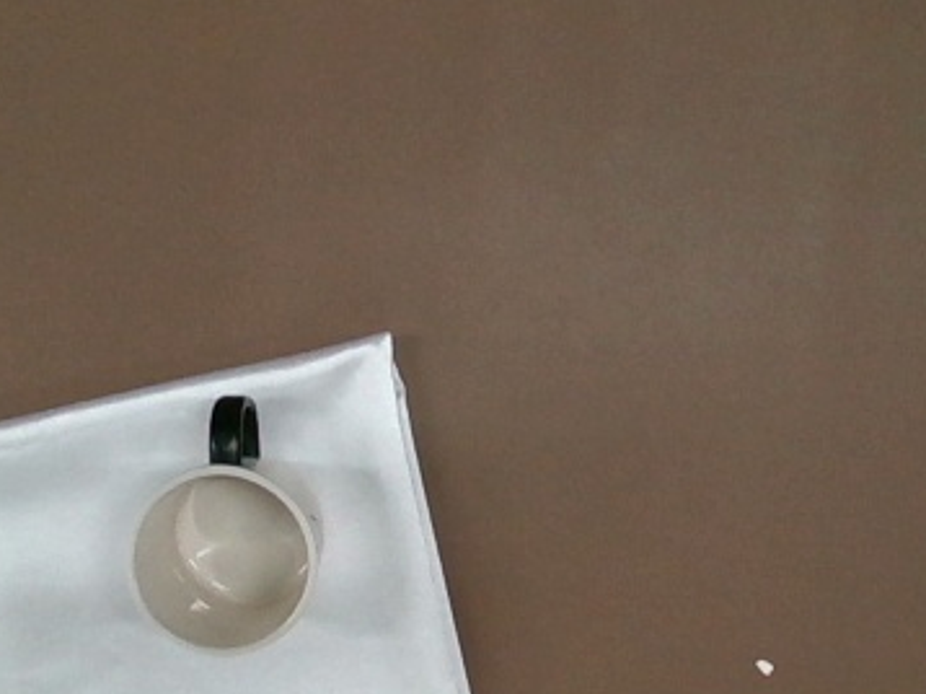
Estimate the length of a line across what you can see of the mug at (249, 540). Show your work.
Real span ≈ 9.8 cm
Edge pixels: (169, 490), (314, 581)
Span in pixels = √((314 - 169)² + (581 - 490)²) = 171 px
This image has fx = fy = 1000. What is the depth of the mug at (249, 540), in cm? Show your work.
Depth = focal length × real span / span in pixels = 1000 × 9.8 / 171 = 57.3 cm
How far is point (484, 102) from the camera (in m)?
0.56
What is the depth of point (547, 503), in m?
0.58
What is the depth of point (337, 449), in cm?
56.8
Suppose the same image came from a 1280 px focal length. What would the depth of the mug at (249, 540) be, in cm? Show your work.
Depth = focal length × real span / span in pixels = 1280 × 9.8 / 171 = 73.4 cm
